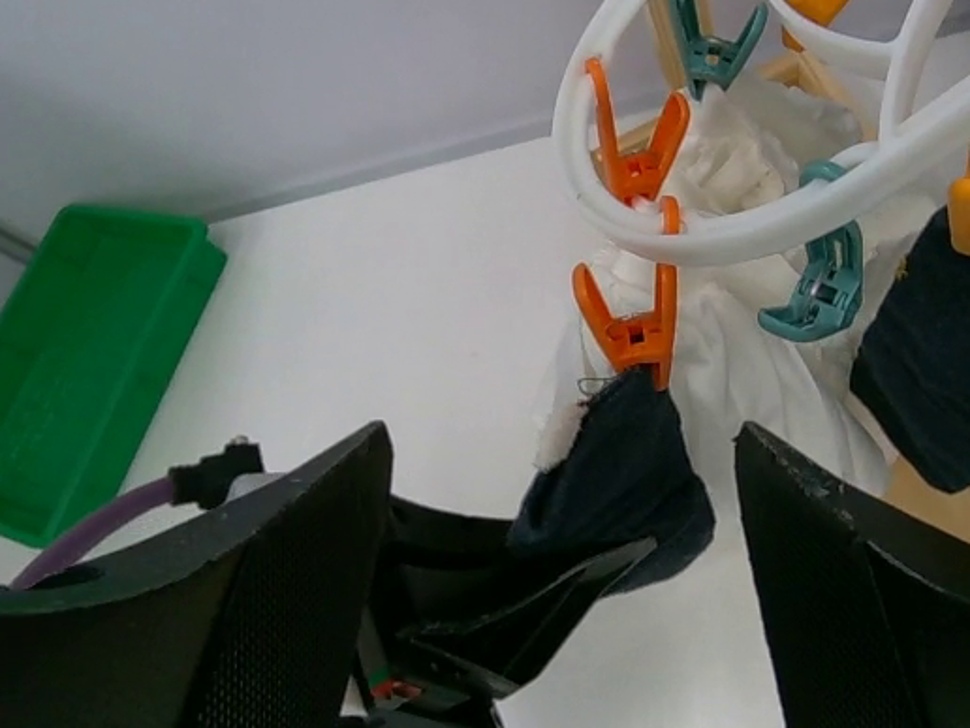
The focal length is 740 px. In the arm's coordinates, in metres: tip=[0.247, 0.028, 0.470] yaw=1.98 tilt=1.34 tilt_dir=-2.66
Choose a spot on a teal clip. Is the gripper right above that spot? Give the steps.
Teal clip: pixel (711, 59)
Going straight down, the gripper lands at: (748, 625)
Gap right in the picture ≈ 0.035 m (measured parallel to the ground, though from here the point appears left of the landing spot)
Gap up in the picture ≈ 0.147 m
Picture right, in the arm's axes = (cos(yaw), sin(yaw)) = (cos(1.98), sin(1.98)) = (-0.398, 0.917)
Picture up, in the arm's axes = (-sin(yaw), cos(yaw)) = (-0.917, -0.398)
Move = gap right · picture right + gap up · picture up = 0.035 · (-0.398, 0.917) + 0.147 · (-0.917, -0.398) = (-0.149, -0.026) m
Goal = tip + move = (0.247, 0.028) + (-0.149, -0.026) = (0.098, 0.002) m
Distance to move = √((-0.149)² + (-0.026)²) = 0.151 m
Lined up (within 0.02 m)? 0.151 ≥ 0.02, so no
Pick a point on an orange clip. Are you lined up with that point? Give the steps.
Orange clip: pixel (630, 341)
Going straight down, the gripper lands at: (748, 625)
Gap right in the picture ≈ 0.005 m (measured parallel to the ground, though from here the point appears left of the landing spot)
Gap up in the picture ≈ 0.042 m
Picture right, in the arm's axes = (cos(yaw), sin(yaw)) = (cos(1.98), sin(1.98)) = (-0.398, 0.917)
Picture up, in the arm's axes = (-sin(yaw), cos(yaw)) = (-0.917, -0.398)
Move = gap right · picture right + gap up · picture up = 0.005 · (-0.398, 0.917) + 0.042 · (-0.917, -0.398) = (-0.041, -0.012) m
Goal = tip + move = (0.247, 0.028) + (-0.041, -0.012) = (0.206, 0.016) m
Distance to move = √((-0.041)² + (-0.012)²) = 0.043 m
Lined up (within 0.02 m)? 0.043 ≥ 0.02, so no
